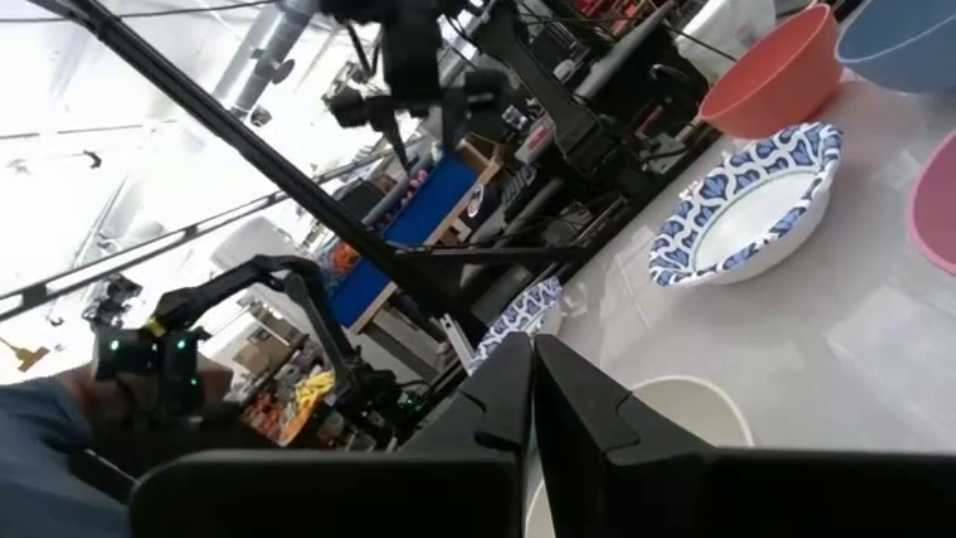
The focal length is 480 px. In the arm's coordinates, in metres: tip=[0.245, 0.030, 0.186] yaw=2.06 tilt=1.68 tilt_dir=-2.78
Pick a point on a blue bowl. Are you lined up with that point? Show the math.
Blue bowl: at (891, 62)
Where the gripper would land if lowered straight down: below the picture
Error right in the picture ~ 0.281 m
Error up in the picture ~ 0.268 m
Picture right, in the arm's axes = (cos(yaw), sin(yaw)) = (cos(2.06), sin(2.06)) = (-0.470, 0.883)
Picture up, in the arm's axes = (-sin(yaw), cos(yaw)) = (-0.883, -0.470)
Move = error right * picture right + error up * picture up = 0.281 * (-0.470, 0.883) + 0.268 * (-0.883, -0.470) = (-0.369, 0.122) m
New position = tip + move = (0.245, 0.030) + (-0.369, 0.122) = (-0.124, 0.152) m
Distance to move = sqrt((-0.369)**2 + 0.122**2) = 0.389 m
Lined up (within 0.02 m)? 0.389 >= 0.02, so no
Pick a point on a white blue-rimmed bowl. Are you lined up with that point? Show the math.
White blue-rimmed bowl: at (749, 214)
Where the gripper would land if lowered straight down: below the picture
Error right in the picture ~ 0.169 m
Error up in the picture ~ 0.369 m
Picture right, in the arm's axes = (cos(yaw), sin(yaw)) = (cos(2.06), sin(2.06)) = (-0.470, 0.883)
Picture up, in the arm's axes = (-sin(yaw), cos(yaw)) = (-0.883, -0.470)
Move = error right * picture right + error up * picture up = 0.169 * (-0.470, 0.883) + 0.369 * (-0.883, -0.470) = (-0.405, -0.024) m
New position = tip + move = (0.245, 0.030) + (-0.405, -0.024) = (-0.160, 0.006) m
Distance to move = sqrt((-0.405)**2 + (-0.024)**2) = 0.406 m
Lined up (within 0.02 m)? 0.406 >= 0.02, so no
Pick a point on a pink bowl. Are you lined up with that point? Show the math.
Pink bowl: at (931, 224)
Where the gripper would land if lowered straight down: below the picture
Error right in the picture ~ 0.148 m
Error up in the picture ~ 0.127 m
Picture right, in the arm's axes = (cos(yaw), sin(yaw)) = (cos(2.06), sin(2.06)) = (-0.470, 0.883)
Picture up, in the arm's axes = (-sin(yaw), cos(yaw)) = (-0.883, -0.470)
Move = error right * picture right + error up * picture up = 0.148 * (-0.470, 0.883) + 0.127 * (-0.883, -0.470) = (-0.182, 0.071) m
New position = tip + move = (0.245, 0.030) + (-0.182, 0.071) = (0.063, 0.101) m
Distance to move = sqrt((-0.182)**2 + 0.071**2) = 0.195 m
Lined up (within 0.02 m)? 0.195 >= 0.02, so no
